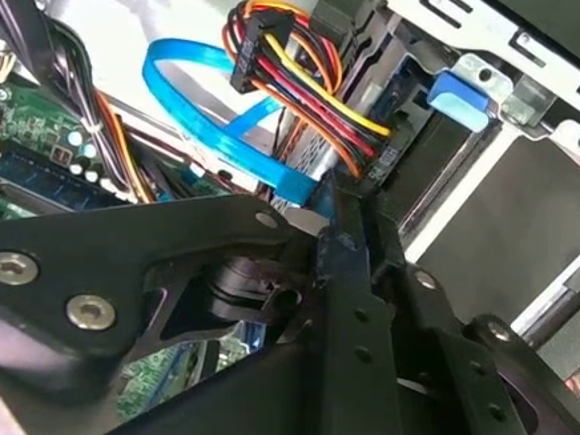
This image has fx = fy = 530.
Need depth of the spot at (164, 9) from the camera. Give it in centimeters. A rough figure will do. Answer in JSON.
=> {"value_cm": 29}
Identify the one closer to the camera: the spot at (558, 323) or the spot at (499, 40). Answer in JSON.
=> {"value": "spot at (499, 40)"}
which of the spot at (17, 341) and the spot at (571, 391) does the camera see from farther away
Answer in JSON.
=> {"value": "spot at (571, 391)"}
